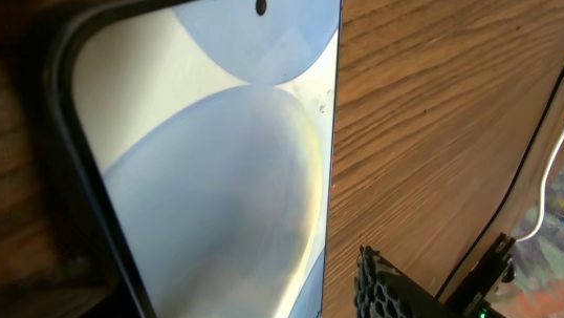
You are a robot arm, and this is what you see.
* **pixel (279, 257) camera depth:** 11.8 centimetres
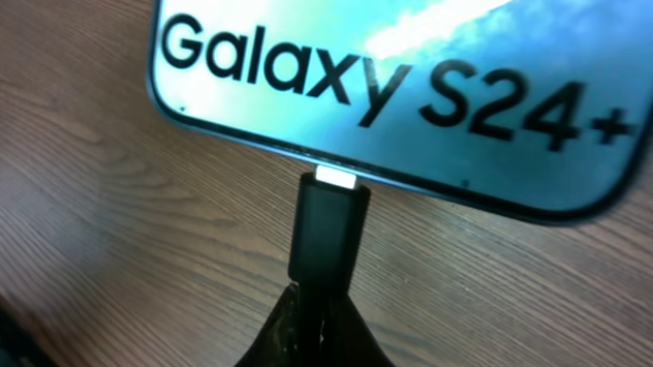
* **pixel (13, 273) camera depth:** 34.7 centimetres
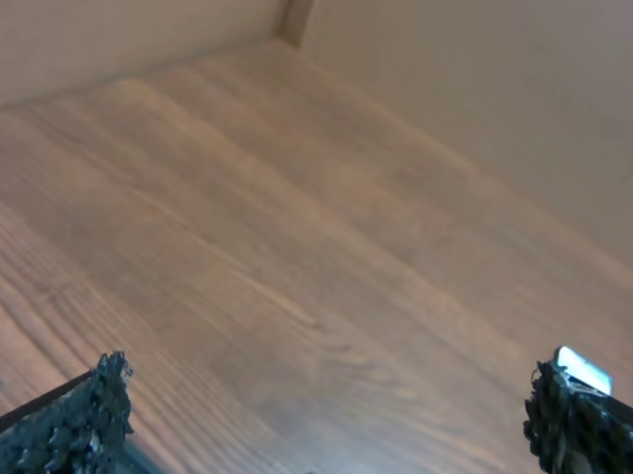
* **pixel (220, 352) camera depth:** 41.4 centimetres
